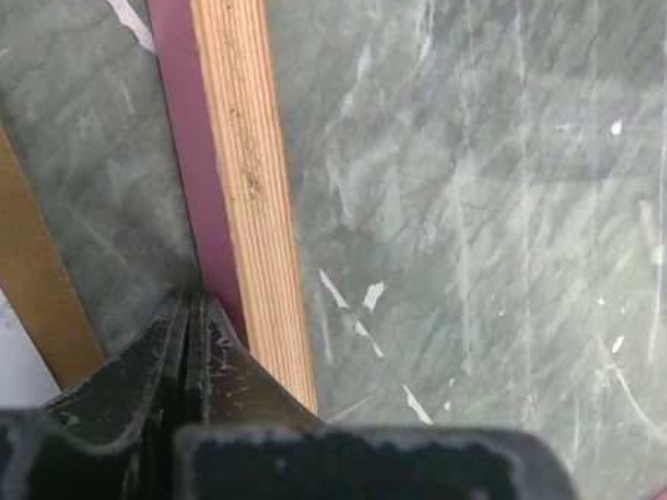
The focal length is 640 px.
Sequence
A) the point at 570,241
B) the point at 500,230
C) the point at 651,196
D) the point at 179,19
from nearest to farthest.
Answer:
the point at 179,19 < the point at 500,230 < the point at 570,241 < the point at 651,196

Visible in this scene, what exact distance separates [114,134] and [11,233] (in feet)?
0.096

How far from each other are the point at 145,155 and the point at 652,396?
0.274 m

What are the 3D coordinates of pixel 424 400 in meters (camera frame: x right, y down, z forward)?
(0.028, 0.049, 0.219)

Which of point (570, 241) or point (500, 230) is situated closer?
point (500, 230)

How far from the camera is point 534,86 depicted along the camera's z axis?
20.4 cm

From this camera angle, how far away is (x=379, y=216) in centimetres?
18.1

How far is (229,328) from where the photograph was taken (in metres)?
0.114

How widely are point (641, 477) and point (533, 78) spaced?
0.745 ft

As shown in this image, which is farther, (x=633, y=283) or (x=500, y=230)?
(x=633, y=283)

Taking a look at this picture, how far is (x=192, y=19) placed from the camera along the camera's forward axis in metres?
0.117

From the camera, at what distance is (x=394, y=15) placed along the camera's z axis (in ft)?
0.534

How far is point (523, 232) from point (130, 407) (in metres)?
0.171

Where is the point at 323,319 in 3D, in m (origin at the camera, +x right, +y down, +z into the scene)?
(-0.004, 0.019, 0.180)

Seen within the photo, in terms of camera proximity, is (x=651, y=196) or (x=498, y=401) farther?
(x=651, y=196)

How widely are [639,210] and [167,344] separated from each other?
8.48 inches

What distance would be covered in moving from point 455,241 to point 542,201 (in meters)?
0.040

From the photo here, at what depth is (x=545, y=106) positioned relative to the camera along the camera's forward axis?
210 mm

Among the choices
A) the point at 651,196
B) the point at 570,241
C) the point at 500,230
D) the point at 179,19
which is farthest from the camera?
the point at 651,196

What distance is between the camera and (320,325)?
0.180 m

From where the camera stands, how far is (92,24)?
0.385ft

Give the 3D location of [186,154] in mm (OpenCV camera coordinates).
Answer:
(-32, -21, 134)

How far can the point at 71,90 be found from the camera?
0.390ft
